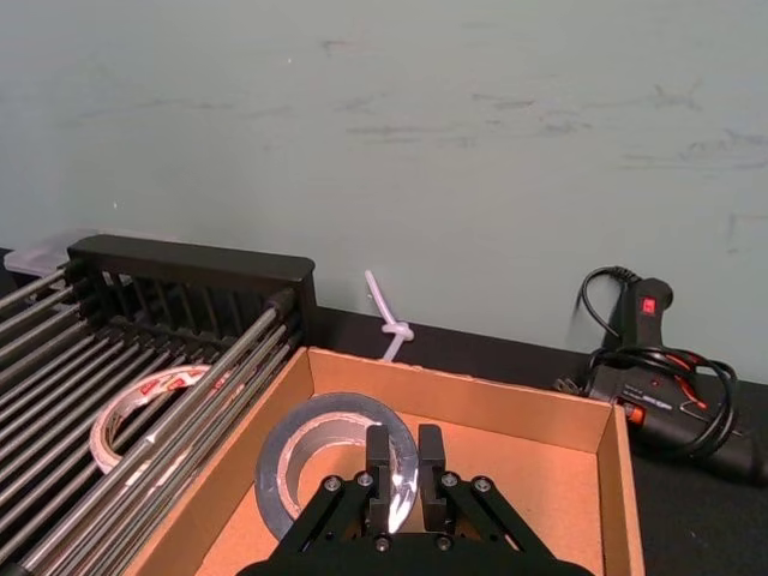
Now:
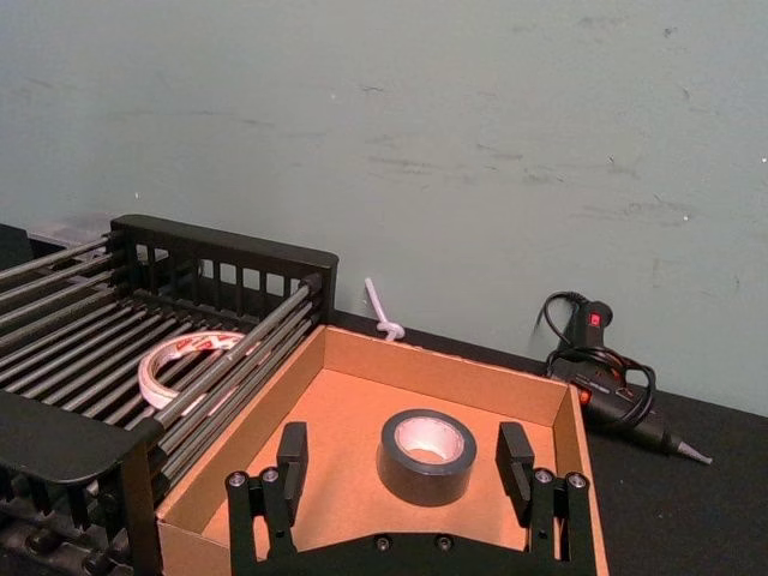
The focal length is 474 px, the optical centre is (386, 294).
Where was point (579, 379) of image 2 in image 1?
[628, 394]
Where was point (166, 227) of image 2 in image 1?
[124, 248]
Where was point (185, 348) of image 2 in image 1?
[152, 391]
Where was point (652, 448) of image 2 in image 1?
[738, 480]
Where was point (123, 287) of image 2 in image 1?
[96, 318]
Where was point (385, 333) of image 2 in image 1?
[392, 335]
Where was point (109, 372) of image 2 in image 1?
[69, 431]
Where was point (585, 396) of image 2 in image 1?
[637, 415]
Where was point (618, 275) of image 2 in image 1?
[678, 241]
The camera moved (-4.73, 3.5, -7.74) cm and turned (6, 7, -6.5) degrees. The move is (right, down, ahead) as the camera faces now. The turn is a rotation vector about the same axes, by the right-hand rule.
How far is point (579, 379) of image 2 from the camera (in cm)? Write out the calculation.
Match in image 1: (628, 394)
Lens distortion: small
Without the rotation = (628, 394) rotated by (-6, -7, 6.5) degrees = (550, 464)
Shift in y = 464 - 379 = 85 px
Pixels from centre = 464 - 294 = 170 px
Depth = (focal length * move down - pixels from centre * move ahead) / shift = (474 * 3.5 - 170 * (-7.74)) / 85 = (1659 - (-1315.8)) / 85 = 2974.8 / 85 = 35.0 cm
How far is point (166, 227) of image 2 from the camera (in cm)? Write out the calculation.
Match in image 1: (124, 248)
Lens distortion: small
Without the rotation = (124, 248) rotated by (-6, -7, 6.5) degrees = (50, 261)
Shift in x = 50 - 166 = -116 px
Pixels from centre = 50 - 386 = -336 px
Depth = (focal length * move right - pixels from centre * move ahead) / shift = (474 * (-4.73) - (-336) * (-7.74)) / (-116) = (-2242.02 - 2600.64) / (-116) = -4842.66 / (-116) = 41.7 cm
